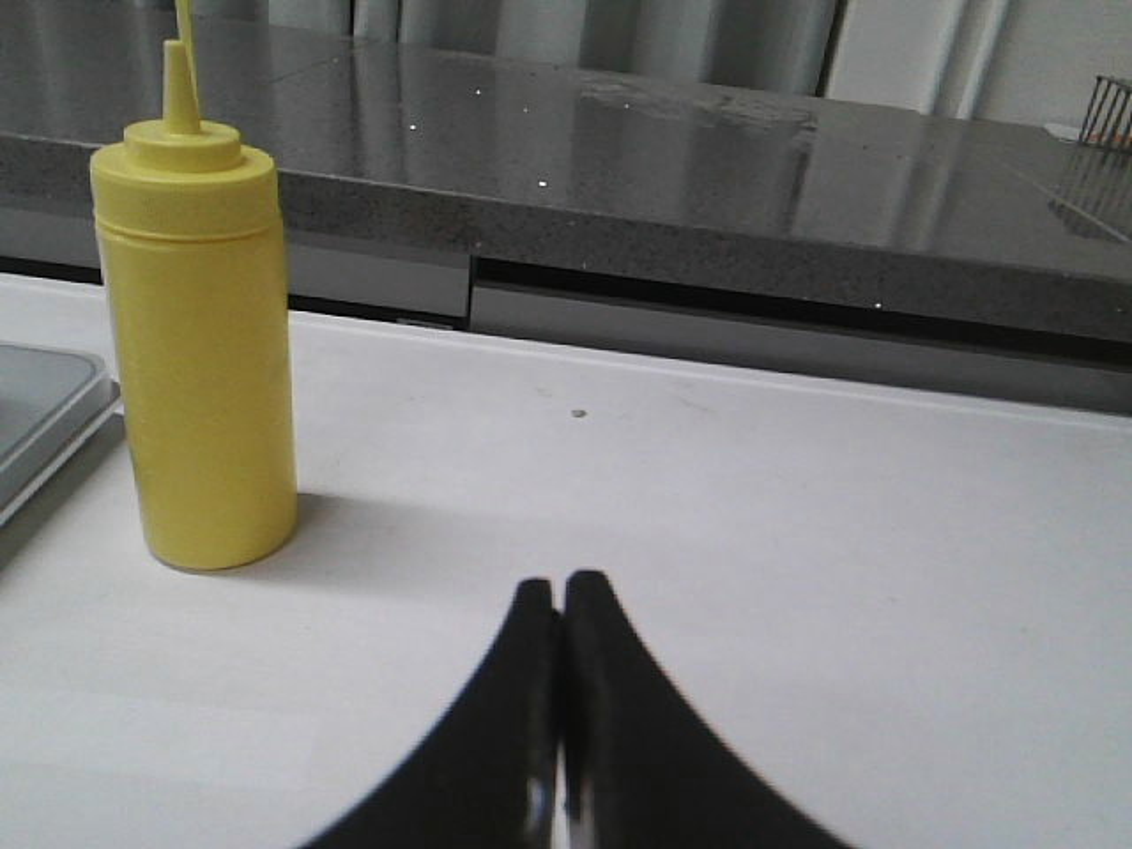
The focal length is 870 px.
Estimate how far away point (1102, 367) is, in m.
0.581
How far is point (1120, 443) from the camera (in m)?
0.546
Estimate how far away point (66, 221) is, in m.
0.579
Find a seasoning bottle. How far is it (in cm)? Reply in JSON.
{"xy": [186, 198], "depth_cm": 28.7}
